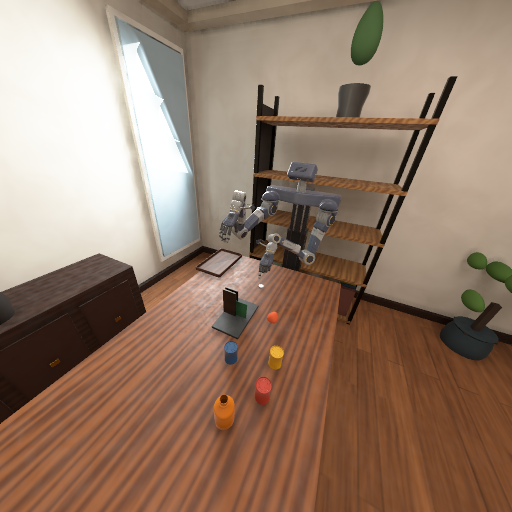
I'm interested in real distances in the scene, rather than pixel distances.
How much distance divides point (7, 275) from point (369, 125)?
2.82 metres

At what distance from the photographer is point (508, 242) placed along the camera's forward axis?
1.73 m

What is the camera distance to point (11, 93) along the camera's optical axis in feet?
3.85

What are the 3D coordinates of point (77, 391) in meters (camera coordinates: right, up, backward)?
(-0.685, -0.520, -0.746)

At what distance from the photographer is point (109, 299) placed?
4.512ft

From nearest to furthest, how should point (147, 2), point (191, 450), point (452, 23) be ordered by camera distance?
1. point (191, 450)
2. point (452, 23)
3. point (147, 2)

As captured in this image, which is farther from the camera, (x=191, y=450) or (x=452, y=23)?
(x=452, y=23)

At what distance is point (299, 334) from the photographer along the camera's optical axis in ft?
3.40

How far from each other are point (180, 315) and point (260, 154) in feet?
5.21

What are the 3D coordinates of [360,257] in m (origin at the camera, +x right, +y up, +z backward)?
(1.247, -0.018, -2.319)

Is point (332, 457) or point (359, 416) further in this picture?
point (359, 416)

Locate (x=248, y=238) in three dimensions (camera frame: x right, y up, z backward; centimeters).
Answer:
(-11.1, 25.9, -287.2)

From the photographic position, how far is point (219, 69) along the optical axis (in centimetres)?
208.3

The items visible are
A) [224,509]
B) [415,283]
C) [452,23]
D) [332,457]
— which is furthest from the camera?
[415,283]

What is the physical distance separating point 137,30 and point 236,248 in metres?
2.36

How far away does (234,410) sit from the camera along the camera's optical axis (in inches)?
26.37

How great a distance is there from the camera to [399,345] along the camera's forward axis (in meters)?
1.93

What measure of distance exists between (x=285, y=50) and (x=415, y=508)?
3391 mm

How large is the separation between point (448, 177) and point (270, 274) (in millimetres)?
1799

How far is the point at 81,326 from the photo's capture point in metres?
1.26

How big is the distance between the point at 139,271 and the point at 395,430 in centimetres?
273.7

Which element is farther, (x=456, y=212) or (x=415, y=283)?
(x=415, y=283)

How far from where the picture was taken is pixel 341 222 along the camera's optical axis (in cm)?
206.9
